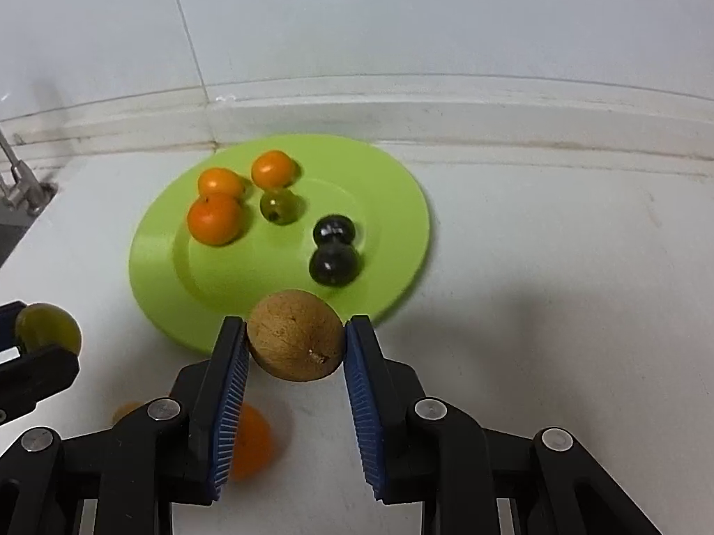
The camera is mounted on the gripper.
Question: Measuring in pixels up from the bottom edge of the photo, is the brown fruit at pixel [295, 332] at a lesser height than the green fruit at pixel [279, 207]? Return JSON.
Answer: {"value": "yes"}

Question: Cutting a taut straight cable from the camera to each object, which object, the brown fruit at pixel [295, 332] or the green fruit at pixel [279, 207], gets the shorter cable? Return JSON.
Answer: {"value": "the brown fruit"}

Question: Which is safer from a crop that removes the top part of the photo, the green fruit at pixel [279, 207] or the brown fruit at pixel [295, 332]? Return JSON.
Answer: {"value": "the brown fruit"}

